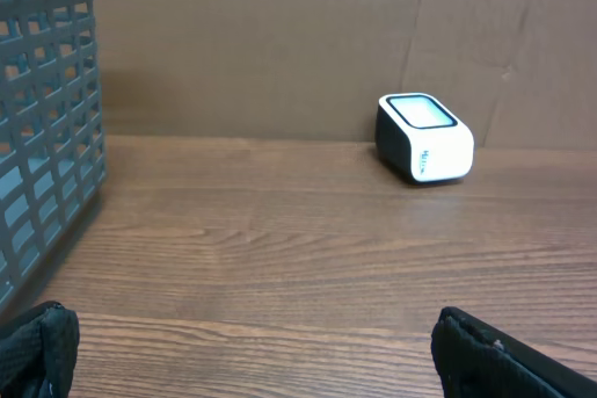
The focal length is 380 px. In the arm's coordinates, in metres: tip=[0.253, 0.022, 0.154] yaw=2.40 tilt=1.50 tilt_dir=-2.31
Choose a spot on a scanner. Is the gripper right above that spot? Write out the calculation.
Scanner: at (424, 137)
Where the gripper would land: below the image
Offset right in the image ≈ 0.211 m
Offset up in the image ≈ 0.367 m
Image right, in the arm's axes = (cos(yaw), sin(yaw)) = (cos(2.40), sin(2.40)) = (-0.737, 0.675)
Image up, in the arm's axes = (-sin(yaw), cos(yaw)) = (-0.675, -0.737)
Move = offset right × image right + offset up × image up = 0.211 × (-0.737, 0.675) + 0.367 × (-0.675, -0.737) = (-0.403, -0.128) m
New position = tip + move = (0.253, 0.022) + (-0.403, -0.128) = (-0.150, -0.106) m
Length of the move = √((-0.403)² + (-0.128)²) = 0.423 m
Lined up (within 0.02 m)? 0.423 ≥ 0.02, so no
